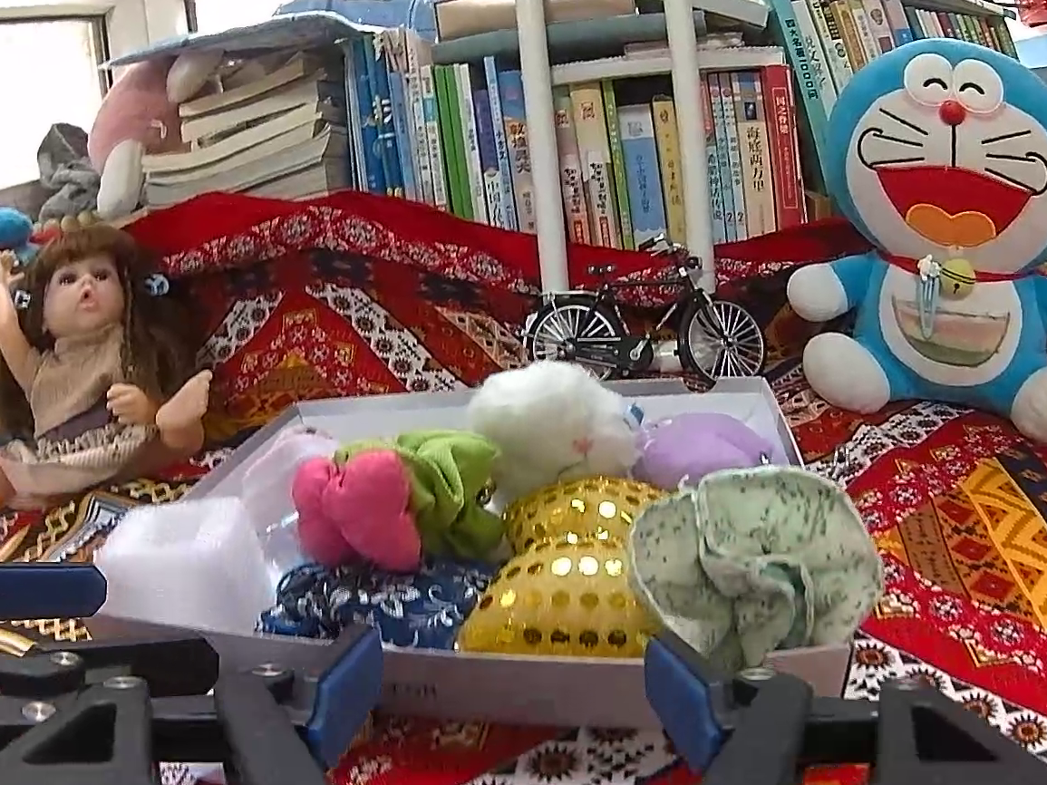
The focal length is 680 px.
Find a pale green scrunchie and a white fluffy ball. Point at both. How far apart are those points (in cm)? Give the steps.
Pale green scrunchie: pixel (755, 569), depth ≈ 18.1 cm
White fluffy ball: pixel (554, 424), depth ≈ 26.7 cm
Offset in the image plane ≈ 7.0 cm
Depth offset = 26.7 - 18.1 = 8.6 cm
Straight-line distance = √(offset in the image plane² + depth offset²) = √(7.0² + 8.6²) = 11.1 cm
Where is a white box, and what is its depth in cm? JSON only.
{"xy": [528, 683], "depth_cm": 19.6}
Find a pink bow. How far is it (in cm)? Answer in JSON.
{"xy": [355, 510], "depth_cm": 22.9}
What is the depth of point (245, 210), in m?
0.473
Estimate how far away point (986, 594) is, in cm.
22.4
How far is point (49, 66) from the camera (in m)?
0.553
